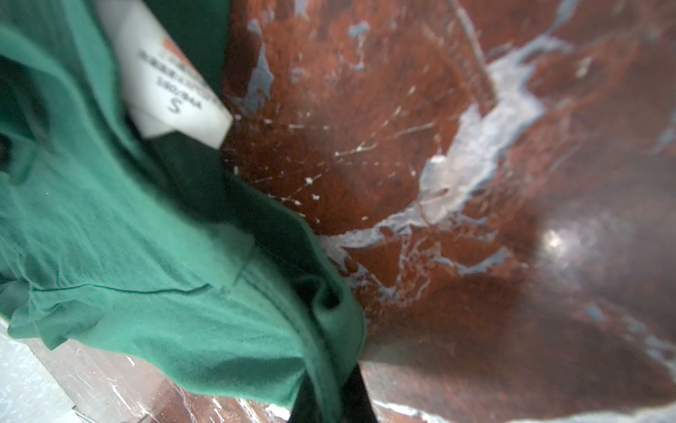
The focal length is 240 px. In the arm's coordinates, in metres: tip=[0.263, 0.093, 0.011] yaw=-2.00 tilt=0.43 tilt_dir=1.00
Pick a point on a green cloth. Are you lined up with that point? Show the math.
Green cloth: at (156, 263)
Where the gripper would land: (332, 338)
Error right in the image ≈ -0.067 m
Error up in the image ≈ 0.030 m
Image right, in the arm's axes = (cos(yaw), sin(yaw)) = (cos(-2.00), sin(-2.00)) = (-0.416, -0.909)
Image up, in the arm's axes = (-sin(yaw), cos(yaw)) = (0.909, -0.416)
Move = error right × image right + error up × image up = -0.067 × (-0.416, -0.909) + 0.030 × (0.909, -0.416) = (0.055, 0.048) m
New position = tip + move = (0.263, 0.093) + (0.055, 0.048) = (0.318, 0.141) m
Length of the move = √(0.055² + 0.048²) = 0.073 m
Lined up (within 0.02 m)? 0.073 ≥ 0.02, so no
